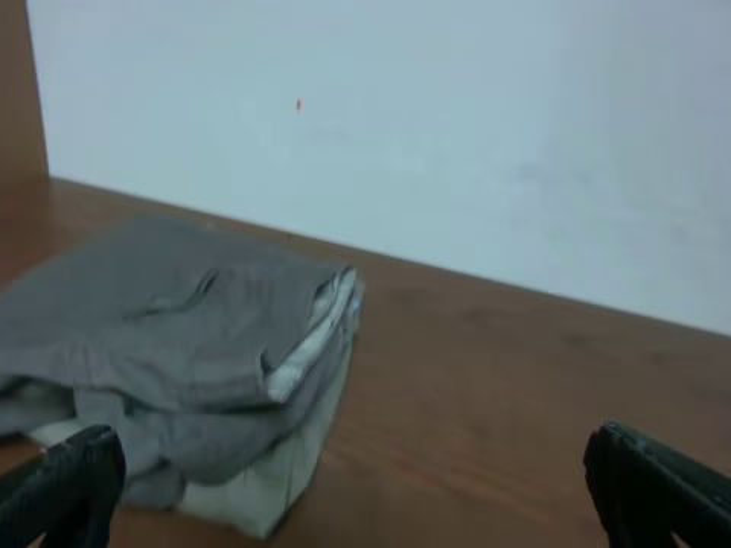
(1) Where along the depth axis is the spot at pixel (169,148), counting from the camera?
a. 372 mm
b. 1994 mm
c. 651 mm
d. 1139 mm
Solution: c. 651 mm
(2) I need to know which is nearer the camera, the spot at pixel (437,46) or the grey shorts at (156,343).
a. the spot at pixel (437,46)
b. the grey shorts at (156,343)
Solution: b. the grey shorts at (156,343)
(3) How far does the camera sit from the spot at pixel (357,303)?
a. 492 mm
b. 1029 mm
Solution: a. 492 mm
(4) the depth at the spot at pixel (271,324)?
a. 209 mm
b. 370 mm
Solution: b. 370 mm
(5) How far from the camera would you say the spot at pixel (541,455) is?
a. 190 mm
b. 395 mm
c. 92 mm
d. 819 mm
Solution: b. 395 mm
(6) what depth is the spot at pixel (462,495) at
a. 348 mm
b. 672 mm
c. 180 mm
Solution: a. 348 mm
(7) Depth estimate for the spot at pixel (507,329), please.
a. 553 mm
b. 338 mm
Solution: a. 553 mm
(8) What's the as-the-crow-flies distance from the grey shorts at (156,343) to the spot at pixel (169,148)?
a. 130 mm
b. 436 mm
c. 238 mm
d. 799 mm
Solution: b. 436 mm
